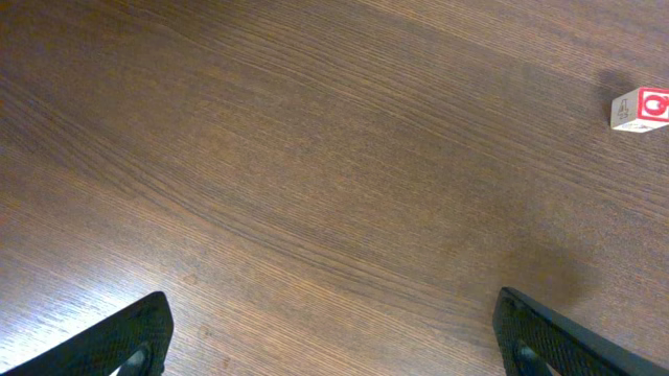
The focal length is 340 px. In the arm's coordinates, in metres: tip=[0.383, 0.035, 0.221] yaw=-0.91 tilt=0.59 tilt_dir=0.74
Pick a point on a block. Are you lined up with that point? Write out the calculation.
Block: pixel (640, 109)
Going straight down, the gripper lands at: (345, 257)
Error right in the image ≈ 0.257 m
Error up in the image ≈ 0.132 m
Image right, in the arm's axes = (cos(yaw), sin(yaw)) = (cos(-0.91), sin(-0.91)) = (0.614, -0.790)
Image up, in the arm's axes = (-sin(yaw), cos(yaw)) = (0.790, 0.614)
Move = error right · image right + error up · image up = 0.257 · (0.614, -0.790) + 0.132 · (0.790, 0.614) = (0.262, -0.122) m
Goal = tip + move = (0.383, 0.035) + (0.262, -0.122) = (0.645, -0.087) m
Length of the move = √(0.262² + (-0.122)²) = 0.289 m
Lined up (within 0.02 m)? 0.289 ≥ 0.02, so no
